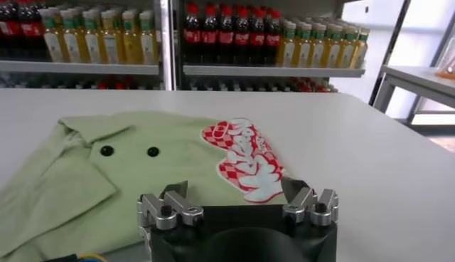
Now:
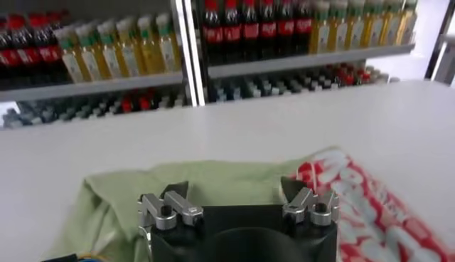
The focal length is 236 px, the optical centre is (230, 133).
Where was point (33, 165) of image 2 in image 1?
[10, 116]
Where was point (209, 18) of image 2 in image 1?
[189, 21]
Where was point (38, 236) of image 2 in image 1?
[13, 160]
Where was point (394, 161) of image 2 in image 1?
[293, 142]
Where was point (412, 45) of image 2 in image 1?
[363, 70]
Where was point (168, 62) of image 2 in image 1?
[147, 54]
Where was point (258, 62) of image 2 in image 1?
[229, 66]
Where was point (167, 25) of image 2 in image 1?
[149, 22]
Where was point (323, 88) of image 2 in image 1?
hidden
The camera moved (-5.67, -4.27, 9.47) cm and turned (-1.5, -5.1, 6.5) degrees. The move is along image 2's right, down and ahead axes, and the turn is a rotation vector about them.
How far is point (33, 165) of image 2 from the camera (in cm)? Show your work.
Match in image 1: (10, 116)
Lens distortion: small
Without the rotation = (10, 116) rotated by (1.5, 5.1, -6.5) degrees = (45, 133)
Shift in y = 133 − 165 = -32 px
Pixels from centre = 133 − 133 = 0 px
Depth = (focal length × move down − pixels from centre × move ahead) ÷ shift = (236 × (-4.27) − 0 × 9.47) ÷ (-32) = (-1007.72 − 0) ÷ (-32) = -1007.72 ÷ (-32) = 31.5 cm
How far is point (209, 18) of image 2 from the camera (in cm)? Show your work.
Match in image 1: (189, 21)
Lens distortion: small
Without the rotation = (189, 21) rotated by (1.5, 5.1, -6.5) degrees = (197, 19)
Shift in x = 197 − 209 = -12 px
Pixels from centre = 197 − 230 = -33 px
Depth = (focal length × move right − pixels from centre × move ahead) ÷ shift = (236 × (-5.67) − (-33) × 9.47) ÷ (-12) = (-1338.12 − (-312.51)) ÷ (-12) = -1025.61 ÷ (-12) = 85.5 cm
